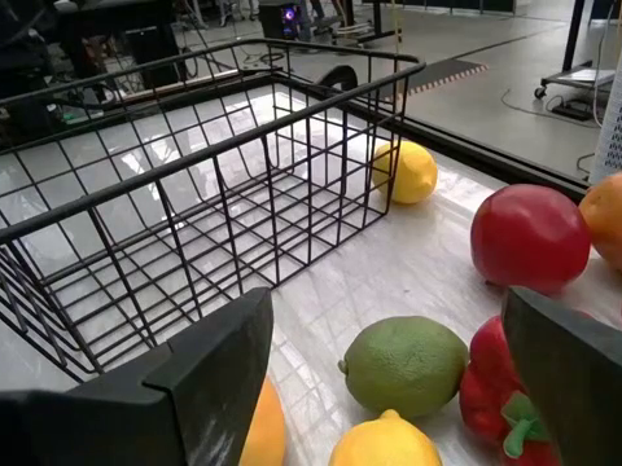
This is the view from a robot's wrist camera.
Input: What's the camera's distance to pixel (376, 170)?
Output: 37.5 cm
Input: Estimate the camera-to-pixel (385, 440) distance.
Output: 16.1 cm
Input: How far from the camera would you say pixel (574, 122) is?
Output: 270.3 cm
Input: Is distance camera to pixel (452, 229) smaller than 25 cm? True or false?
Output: False
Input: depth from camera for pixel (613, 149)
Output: 146.4 cm
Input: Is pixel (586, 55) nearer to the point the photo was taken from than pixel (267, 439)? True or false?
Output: False
